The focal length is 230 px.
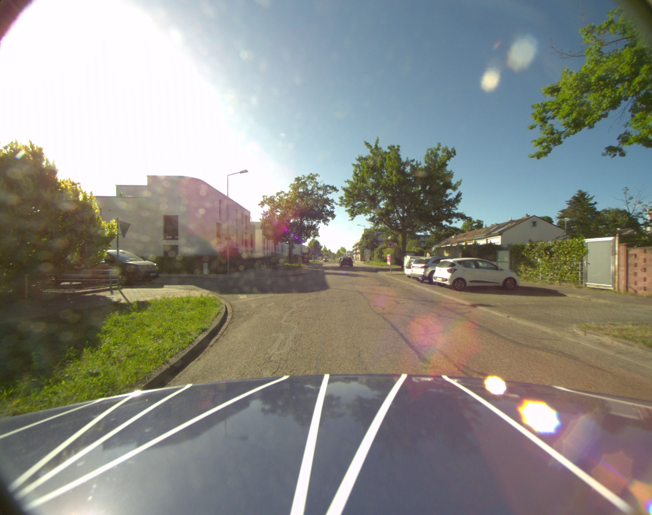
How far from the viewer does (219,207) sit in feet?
88.0

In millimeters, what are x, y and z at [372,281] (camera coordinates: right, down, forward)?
(3381, 1586, 17206)

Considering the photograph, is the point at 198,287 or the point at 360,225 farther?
the point at 360,225

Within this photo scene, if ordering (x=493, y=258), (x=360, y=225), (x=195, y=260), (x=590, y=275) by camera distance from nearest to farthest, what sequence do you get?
(x=590, y=275) → (x=493, y=258) → (x=195, y=260) → (x=360, y=225)

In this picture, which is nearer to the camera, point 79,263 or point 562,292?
point 79,263

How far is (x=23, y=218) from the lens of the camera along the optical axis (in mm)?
6539

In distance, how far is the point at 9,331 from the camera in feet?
14.9

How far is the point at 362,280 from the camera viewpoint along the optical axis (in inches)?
691

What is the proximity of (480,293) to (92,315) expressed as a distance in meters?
13.9

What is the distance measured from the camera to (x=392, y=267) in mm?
35264

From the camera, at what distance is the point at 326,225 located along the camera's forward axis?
112ft

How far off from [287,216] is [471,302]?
95.5ft

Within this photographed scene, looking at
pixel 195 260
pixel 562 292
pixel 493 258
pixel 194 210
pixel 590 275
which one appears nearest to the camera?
pixel 590 275

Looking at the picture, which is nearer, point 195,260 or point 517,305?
point 517,305

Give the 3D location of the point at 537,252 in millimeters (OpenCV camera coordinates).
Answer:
(11551, -415, 12601)

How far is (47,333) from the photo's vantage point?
4780 millimetres

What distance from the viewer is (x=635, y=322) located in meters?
6.61

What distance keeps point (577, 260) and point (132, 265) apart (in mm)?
21468

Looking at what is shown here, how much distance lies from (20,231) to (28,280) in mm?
1540

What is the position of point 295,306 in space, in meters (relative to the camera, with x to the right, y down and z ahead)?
(-1.04, 1.54, 7.57)

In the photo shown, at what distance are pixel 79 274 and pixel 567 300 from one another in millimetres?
19035

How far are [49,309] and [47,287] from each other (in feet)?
8.25

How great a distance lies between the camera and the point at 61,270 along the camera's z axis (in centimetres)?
854
